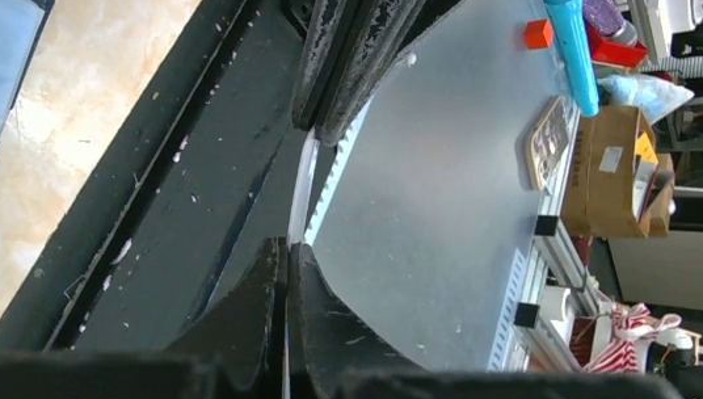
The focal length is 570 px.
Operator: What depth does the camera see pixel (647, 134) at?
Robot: About 313.4 centimeters from the camera.
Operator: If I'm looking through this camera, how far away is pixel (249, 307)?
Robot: Estimated at 9.6 centimeters.
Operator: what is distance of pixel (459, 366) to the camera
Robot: 59.0 centimeters from the camera.
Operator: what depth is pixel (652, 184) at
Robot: Depth: 330.5 centimeters.
